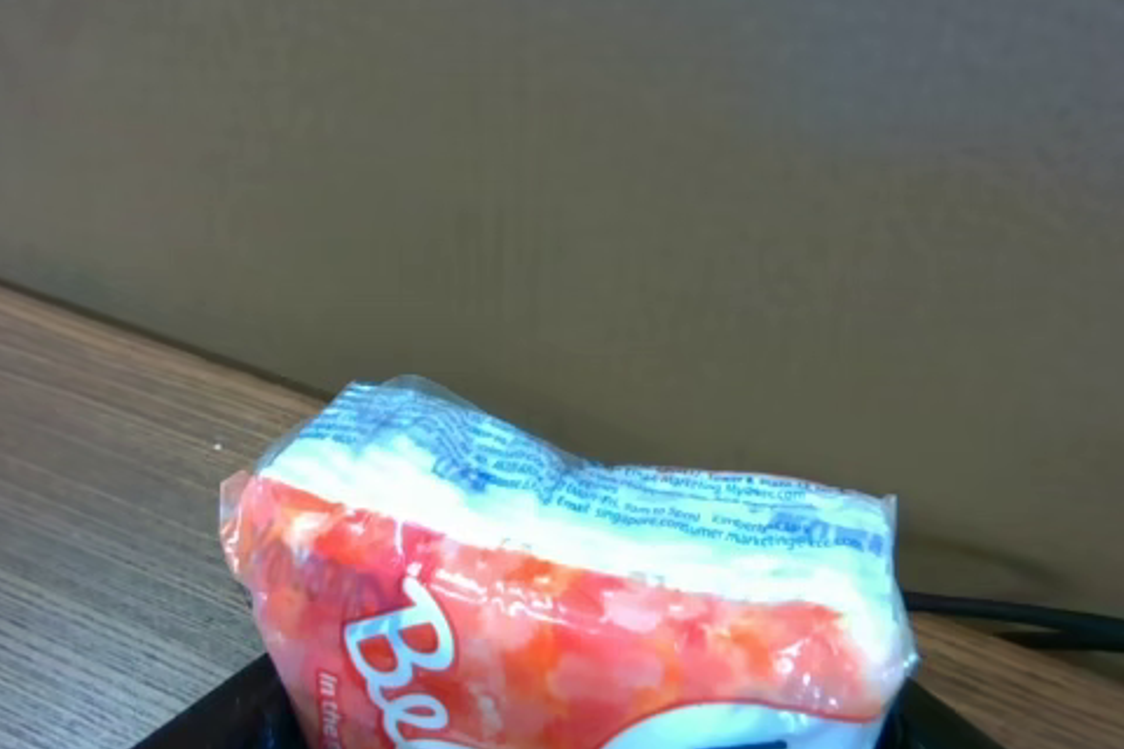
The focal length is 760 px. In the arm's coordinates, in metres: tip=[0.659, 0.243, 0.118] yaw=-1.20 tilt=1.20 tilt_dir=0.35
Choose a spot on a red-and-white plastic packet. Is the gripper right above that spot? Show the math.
Red-and-white plastic packet: pixel (572, 633)
Where the gripper would land: (572, 662)
Error right in the image ≈ -0.001 m
Error up in the image ≈ -0.011 m (measured in the arm's xy plane; from this camera angle, the point appears above the landing spot)
Image right, in the arm's axes = (cos(yaw), sin(yaw)) = (cos(-1.20), sin(-1.20)) = (0.362, -0.932)
Image up, in the arm's axes = (-sin(yaw), cos(yaw)) = (0.932, 0.362)
Move = error right × image right + error up × image up = -0.001 × (0.362, -0.932) + (-0.011) × (0.932, 0.362) = (-0.011, -0.003) m
Goal = tip + move = (0.659, 0.243) + (-0.011, -0.003) = (0.648, 0.240) m
Length of the move = √((-0.011)² + (-0.003)²) = 0.011 m
Lined up (within 0.02 m)? 0.011 < 0.02, so yes
